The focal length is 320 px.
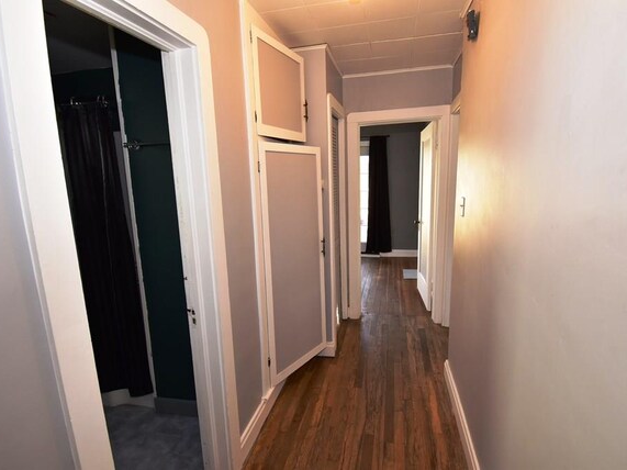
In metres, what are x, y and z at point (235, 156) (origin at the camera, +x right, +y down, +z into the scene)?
(-0.42, -0.42, 1.75)

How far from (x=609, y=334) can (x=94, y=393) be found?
122 centimetres

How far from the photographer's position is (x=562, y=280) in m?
0.82

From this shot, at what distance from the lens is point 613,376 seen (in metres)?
0.62

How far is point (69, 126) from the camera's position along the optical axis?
2.06m

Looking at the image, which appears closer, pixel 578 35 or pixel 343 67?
pixel 578 35

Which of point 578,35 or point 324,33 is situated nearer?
point 578,35

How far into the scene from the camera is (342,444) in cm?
192

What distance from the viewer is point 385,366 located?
2708mm

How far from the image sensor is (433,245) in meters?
3.45

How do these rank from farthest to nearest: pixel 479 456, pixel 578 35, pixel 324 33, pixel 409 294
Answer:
pixel 409 294
pixel 324 33
pixel 479 456
pixel 578 35

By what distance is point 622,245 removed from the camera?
0.60m

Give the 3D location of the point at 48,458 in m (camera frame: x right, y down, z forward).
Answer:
(-0.63, 0.54, 0.79)

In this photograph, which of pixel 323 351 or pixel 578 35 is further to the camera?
pixel 323 351

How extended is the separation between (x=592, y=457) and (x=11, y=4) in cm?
157

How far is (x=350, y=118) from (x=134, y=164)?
6.98 feet

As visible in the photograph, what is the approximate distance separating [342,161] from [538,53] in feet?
7.82

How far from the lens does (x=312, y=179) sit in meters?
2.47

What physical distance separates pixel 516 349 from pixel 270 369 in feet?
5.08

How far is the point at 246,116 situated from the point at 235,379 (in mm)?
1450

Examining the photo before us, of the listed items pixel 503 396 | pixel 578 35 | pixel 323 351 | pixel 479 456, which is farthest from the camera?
pixel 323 351

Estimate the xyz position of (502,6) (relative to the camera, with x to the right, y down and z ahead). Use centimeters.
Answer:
(77, -94, 131)

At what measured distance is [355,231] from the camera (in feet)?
11.3
